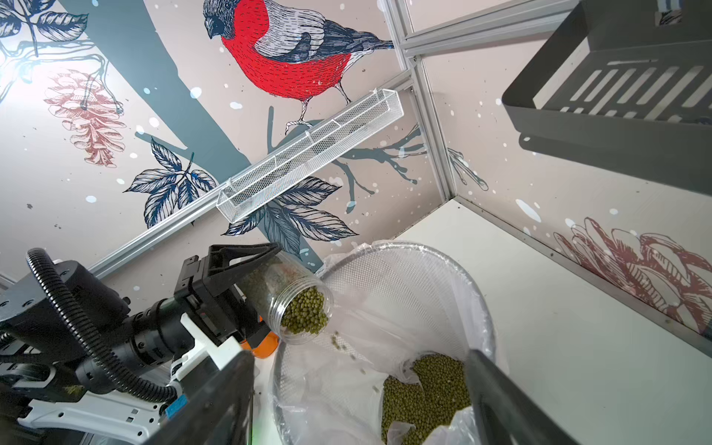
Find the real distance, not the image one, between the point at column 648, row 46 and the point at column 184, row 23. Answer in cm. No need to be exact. ~68 cm
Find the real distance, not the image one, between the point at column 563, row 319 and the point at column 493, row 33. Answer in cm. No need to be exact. ~45 cm
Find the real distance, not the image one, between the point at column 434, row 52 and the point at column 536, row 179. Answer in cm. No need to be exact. ~33 cm
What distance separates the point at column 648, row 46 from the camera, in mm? ~229 mm
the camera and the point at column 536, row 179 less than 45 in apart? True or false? True
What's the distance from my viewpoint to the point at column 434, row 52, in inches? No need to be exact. ~22 in
